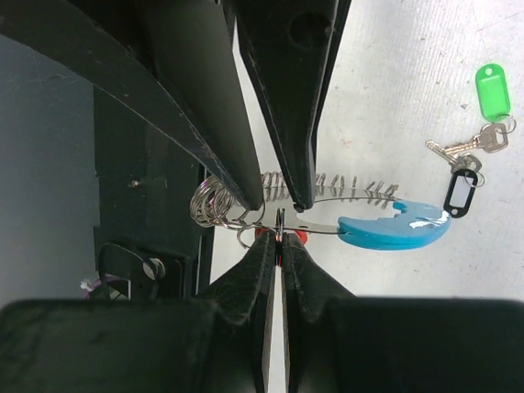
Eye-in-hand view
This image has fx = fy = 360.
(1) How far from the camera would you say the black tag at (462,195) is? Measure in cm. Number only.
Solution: 33.7
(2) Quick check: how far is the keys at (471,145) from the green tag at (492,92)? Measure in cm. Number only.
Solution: 4.8
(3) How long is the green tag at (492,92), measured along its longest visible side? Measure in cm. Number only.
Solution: 4.9
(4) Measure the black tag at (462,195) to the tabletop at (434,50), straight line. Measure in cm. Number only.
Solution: 13.4
